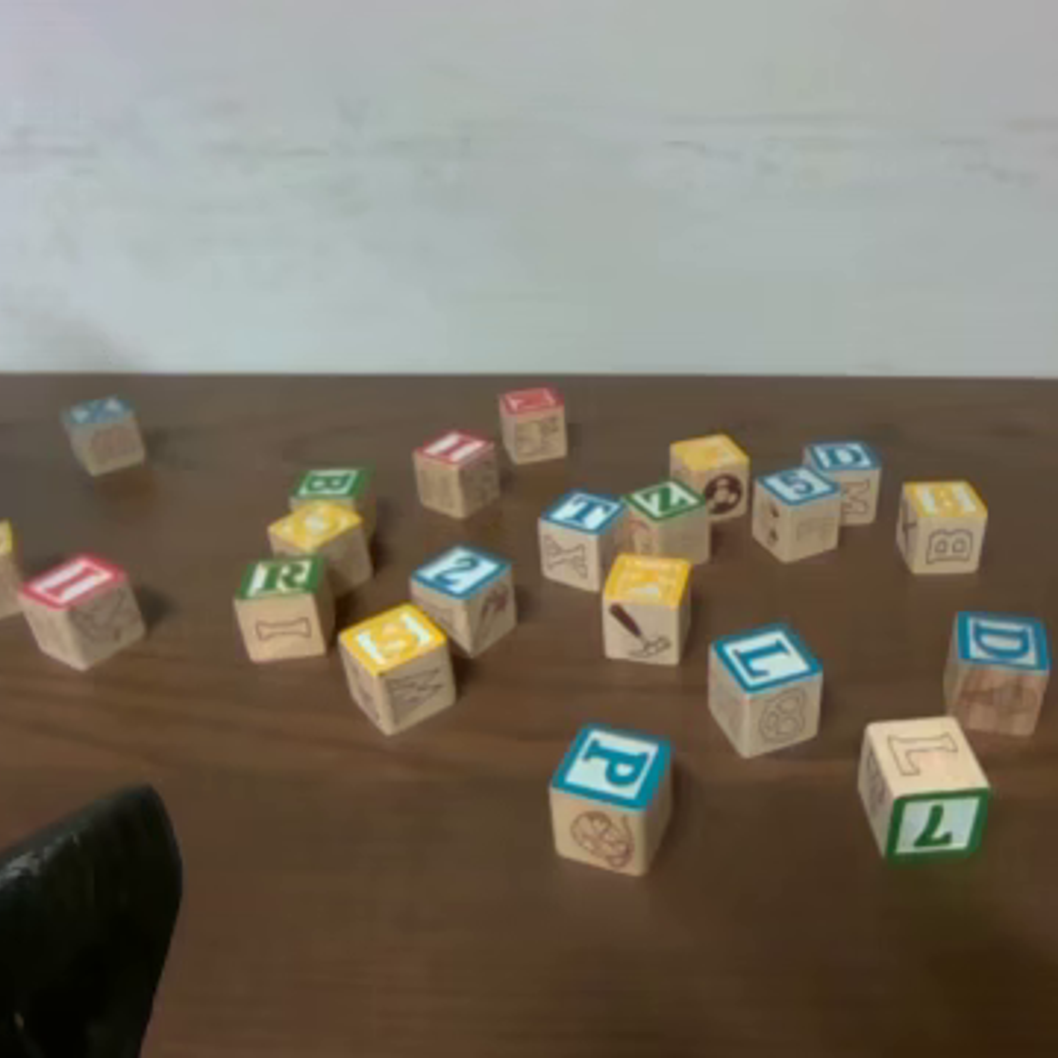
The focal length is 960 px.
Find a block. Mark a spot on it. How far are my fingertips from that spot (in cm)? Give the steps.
Where the fingertips would meet: at (647, 875), depth ≈ 9.5 cm
Block: at (609, 792), depth ≈ 28.1 cm
Ahead = object depth − fingertip depth = 28.1 − 9.5 = 18.6 cm
Right of the fingertips ≈ -1.1 cm
Down from the fingertips ≈ 4.4 cm
Total distance = √(ahead² + right² + down²) = √(18.6² + (-1.1)² + 4.4²) = 19.1 cm
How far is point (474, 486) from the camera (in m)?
0.473
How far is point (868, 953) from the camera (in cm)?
27.0
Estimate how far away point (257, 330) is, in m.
0.624
